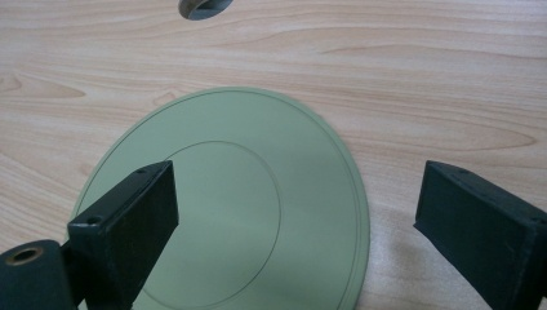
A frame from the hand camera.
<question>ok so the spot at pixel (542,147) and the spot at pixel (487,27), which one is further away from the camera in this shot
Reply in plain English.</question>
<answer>The spot at pixel (487,27), it's more distant.</answer>
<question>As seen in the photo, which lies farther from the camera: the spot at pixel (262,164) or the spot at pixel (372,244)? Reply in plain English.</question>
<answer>Looks like the spot at pixel (262,164).</answer>
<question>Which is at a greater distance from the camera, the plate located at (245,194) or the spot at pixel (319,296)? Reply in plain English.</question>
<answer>Looks like the plate located at (245,194).</answer>
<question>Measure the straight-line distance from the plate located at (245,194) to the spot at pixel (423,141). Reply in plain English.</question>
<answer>Roughly 0.092 m.</answer>
